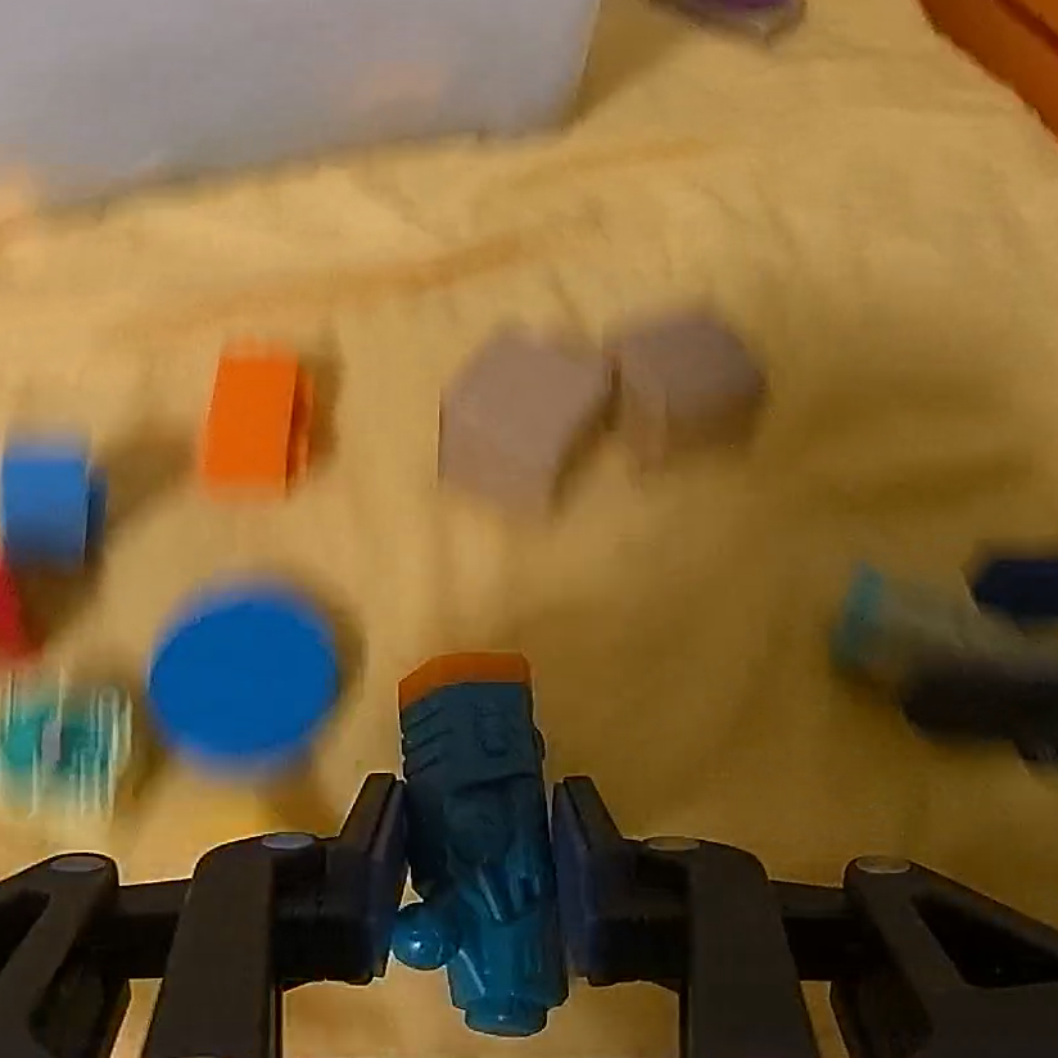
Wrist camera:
Query: Can the hand, opened 2 cm, get around the blue disc at (247, 665)?
Result: No
Query: For this image, determine the depth of the blue disc at (247, 665).
Result: 18.2 cm
